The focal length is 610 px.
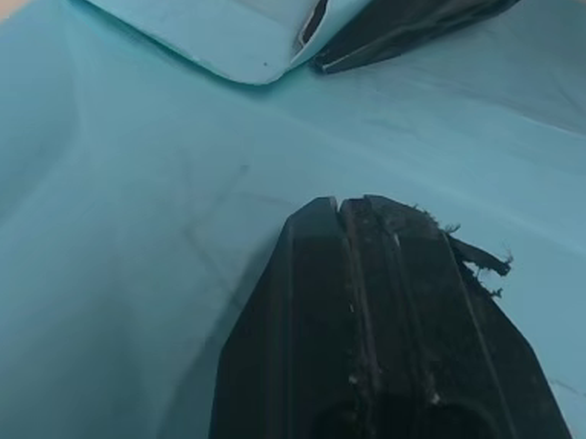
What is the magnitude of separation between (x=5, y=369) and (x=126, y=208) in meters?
0.03

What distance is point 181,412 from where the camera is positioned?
3.27 inches

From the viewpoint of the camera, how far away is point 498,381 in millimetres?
59

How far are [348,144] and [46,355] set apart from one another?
0.198 feet

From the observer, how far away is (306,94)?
0.11 meters

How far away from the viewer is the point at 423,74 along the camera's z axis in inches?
4.73

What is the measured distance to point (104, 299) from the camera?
0.09m

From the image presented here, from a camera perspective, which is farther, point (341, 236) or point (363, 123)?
point (363, 123)

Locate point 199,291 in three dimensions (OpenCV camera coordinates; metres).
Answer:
(-0.014, 0.011, 0.091)

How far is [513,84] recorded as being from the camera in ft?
0.41

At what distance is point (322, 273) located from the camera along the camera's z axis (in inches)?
2.64

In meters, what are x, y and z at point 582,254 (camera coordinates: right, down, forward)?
(0.053, 0.006, 0.109)

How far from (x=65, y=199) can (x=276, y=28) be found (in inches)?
2.08

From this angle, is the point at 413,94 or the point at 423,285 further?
the point at 413,94

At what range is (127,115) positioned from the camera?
10.2 cm

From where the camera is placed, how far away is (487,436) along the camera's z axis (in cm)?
5.5

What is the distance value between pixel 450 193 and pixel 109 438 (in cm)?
7.0

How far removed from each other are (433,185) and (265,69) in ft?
0.12

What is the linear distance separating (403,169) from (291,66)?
28 millimetres

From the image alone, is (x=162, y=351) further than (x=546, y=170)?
No

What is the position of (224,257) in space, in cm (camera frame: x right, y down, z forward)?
(-1.1, 0.6, 9.5)
